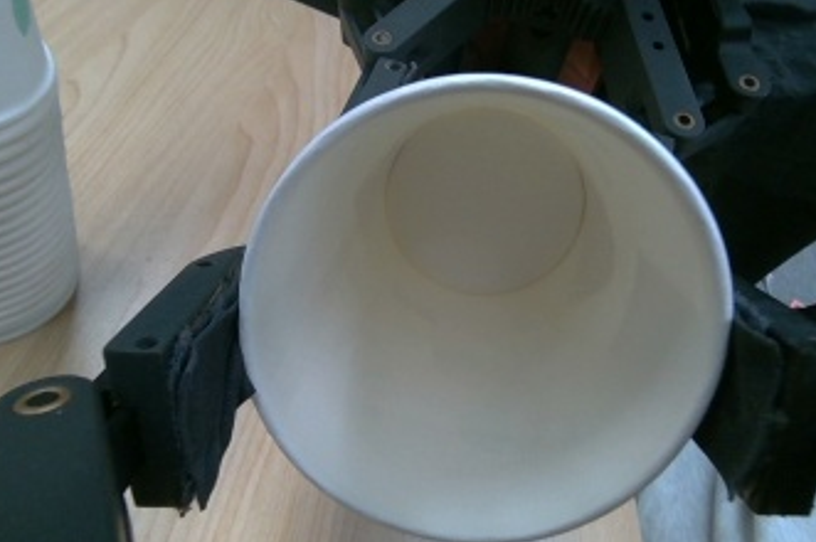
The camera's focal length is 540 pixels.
Q: Estimate depth: the white paper cup located at (489, 299).
a. 14.4 centimetres b. 9.5 centimetres
A: a
Q: narrower than 12 centimetres, the white paper cup located at (489, 299)?
a. No b. Yes
A: b
